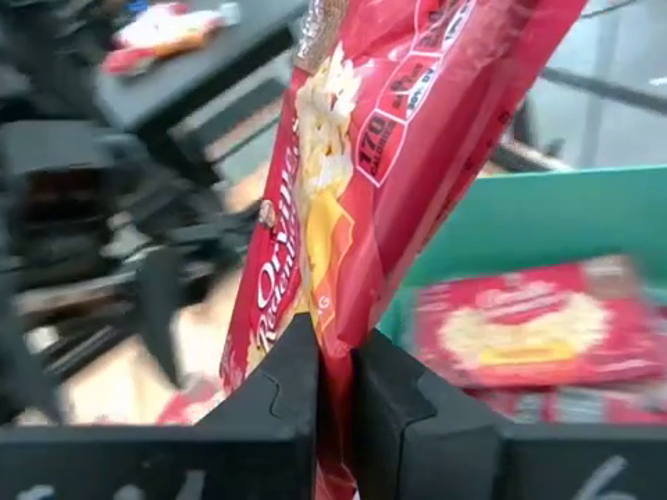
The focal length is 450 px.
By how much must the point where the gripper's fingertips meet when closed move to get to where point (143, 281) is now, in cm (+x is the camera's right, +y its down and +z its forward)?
(-10.6, -0.2, 13.5)

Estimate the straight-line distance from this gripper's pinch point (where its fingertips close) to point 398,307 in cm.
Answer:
33.3

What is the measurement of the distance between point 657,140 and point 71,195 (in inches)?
70.83

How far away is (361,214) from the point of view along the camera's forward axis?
0.273 ft

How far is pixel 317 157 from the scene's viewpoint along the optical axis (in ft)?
0.346

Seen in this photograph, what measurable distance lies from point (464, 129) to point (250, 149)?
266.1 centimetres

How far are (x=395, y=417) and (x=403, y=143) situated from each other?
0.043 metres

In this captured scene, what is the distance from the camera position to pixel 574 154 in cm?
165.0

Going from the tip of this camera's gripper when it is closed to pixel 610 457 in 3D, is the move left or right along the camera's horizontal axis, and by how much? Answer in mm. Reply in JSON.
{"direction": "right", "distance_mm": 23}

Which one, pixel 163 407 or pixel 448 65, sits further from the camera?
pixel 163 407

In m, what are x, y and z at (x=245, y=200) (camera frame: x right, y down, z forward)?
(-0.142, -0.079, 0.716)

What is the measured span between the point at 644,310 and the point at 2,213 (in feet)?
1.335

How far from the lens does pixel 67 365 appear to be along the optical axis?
0.610m

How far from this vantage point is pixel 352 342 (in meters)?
0.086

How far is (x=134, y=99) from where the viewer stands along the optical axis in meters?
0.848

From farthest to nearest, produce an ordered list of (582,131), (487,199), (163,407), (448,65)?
(582,131)
(163,407)
(487,199)
(448,65)

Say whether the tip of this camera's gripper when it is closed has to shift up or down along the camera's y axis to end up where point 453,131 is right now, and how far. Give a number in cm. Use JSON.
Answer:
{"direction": "up", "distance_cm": 3.8}

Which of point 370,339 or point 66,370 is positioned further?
point 66,370

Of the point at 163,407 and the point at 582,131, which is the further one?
the point at 582,131

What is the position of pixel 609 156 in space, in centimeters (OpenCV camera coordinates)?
(90.7, -31.0, 158.6)

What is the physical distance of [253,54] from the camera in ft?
2.659

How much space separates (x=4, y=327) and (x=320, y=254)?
0.177 metres

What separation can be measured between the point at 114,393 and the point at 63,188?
1.417ft

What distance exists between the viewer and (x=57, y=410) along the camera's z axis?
17.9 centimetres

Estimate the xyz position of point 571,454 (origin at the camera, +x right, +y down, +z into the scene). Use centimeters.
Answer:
(1.9, 1.6, 3.8)

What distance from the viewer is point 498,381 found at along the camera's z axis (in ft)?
1.128

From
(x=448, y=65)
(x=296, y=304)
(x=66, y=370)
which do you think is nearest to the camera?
(x=448, y=65)
